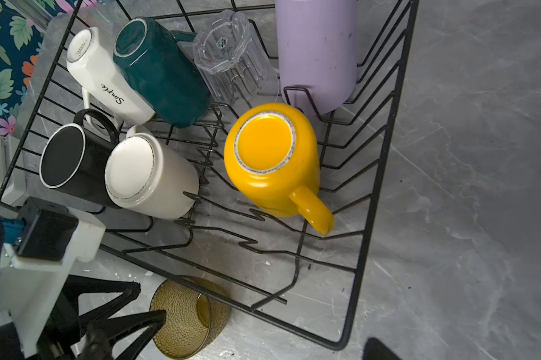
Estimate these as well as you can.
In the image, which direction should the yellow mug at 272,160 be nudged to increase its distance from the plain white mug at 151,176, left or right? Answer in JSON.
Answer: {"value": "right"}
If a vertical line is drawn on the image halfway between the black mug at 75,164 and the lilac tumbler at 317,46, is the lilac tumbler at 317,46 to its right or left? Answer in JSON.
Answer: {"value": "right"}
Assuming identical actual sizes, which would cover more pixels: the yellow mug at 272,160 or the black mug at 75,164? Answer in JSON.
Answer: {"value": "the yellow mug"}
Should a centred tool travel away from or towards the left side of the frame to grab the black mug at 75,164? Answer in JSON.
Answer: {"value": "towards"}
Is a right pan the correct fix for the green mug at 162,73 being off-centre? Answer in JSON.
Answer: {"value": "no"}
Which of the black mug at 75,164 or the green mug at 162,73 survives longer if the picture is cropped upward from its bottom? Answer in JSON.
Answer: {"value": "the green mug"}
